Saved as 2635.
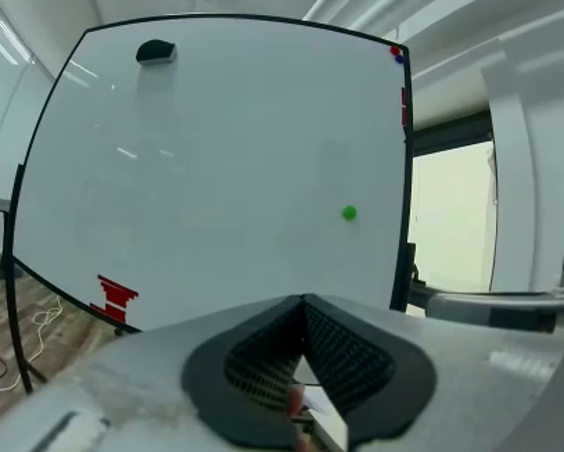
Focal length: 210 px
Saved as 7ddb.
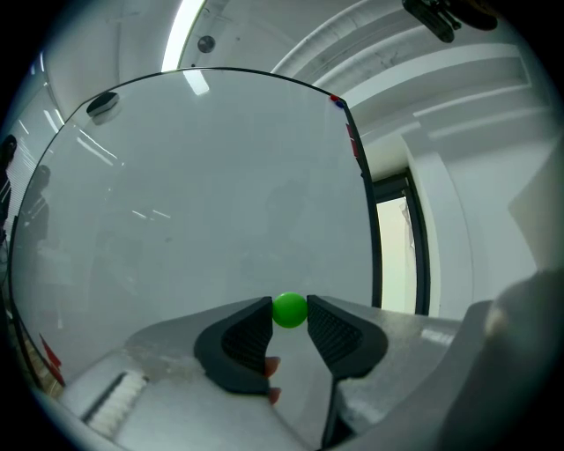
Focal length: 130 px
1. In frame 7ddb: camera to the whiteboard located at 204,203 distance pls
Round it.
~5 in.
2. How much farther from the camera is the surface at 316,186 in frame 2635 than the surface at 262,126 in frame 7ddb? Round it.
10 in.
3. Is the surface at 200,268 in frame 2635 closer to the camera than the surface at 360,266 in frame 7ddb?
No.
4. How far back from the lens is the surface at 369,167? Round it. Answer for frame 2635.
~17 in.
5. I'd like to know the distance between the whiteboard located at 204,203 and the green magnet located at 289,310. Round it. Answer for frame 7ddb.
~6 in.
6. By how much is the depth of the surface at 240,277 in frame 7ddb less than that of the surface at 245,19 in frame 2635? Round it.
11 in.
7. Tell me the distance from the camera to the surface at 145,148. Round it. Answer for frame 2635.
~17 in.
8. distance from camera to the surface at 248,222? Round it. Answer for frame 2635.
~17 in.
